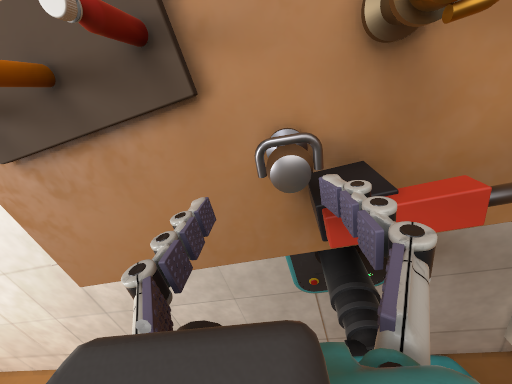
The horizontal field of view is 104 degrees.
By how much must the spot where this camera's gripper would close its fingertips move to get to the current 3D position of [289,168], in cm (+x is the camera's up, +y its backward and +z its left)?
(2.9, -1.4, -1.9)

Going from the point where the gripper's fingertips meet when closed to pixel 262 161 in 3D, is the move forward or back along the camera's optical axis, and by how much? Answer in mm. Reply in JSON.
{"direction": "forward", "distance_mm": 19}

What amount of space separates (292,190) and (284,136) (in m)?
0.046

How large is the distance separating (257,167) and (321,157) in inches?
2.07

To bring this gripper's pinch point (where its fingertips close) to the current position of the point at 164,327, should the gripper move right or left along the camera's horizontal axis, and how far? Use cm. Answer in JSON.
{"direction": "left", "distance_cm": 4.3}

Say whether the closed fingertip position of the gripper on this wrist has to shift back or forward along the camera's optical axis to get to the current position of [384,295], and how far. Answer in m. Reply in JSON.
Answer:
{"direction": "back", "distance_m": 0.091}

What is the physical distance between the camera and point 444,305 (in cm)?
133.7

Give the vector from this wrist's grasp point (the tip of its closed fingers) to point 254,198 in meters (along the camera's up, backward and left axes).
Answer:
(0.001, -0.130, 0.010)

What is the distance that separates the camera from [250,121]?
9.20 inches

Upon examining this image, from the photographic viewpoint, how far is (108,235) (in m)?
0.339

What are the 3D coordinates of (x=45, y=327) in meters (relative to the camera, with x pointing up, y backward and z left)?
(-1.340, -1.996, 2.082)

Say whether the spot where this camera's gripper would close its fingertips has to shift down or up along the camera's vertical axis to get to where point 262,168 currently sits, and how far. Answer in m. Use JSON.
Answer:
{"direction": "up", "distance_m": 0.030}

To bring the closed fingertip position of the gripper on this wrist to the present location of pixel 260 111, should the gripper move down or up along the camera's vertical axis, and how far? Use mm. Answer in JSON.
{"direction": "up", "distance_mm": 100}

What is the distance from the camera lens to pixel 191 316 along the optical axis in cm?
167.1

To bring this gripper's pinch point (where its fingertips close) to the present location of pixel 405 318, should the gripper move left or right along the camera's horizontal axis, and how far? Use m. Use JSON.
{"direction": "right", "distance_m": 0.031}

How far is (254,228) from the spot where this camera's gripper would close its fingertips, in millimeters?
161

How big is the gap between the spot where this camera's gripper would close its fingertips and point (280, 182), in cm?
2.9

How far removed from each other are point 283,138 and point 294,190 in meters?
0.045

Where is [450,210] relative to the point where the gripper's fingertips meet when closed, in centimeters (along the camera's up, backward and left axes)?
(-0.5, -0.9, -14.5)

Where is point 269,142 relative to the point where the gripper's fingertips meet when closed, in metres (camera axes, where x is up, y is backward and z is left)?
(0.049, -0.011, -0.003)
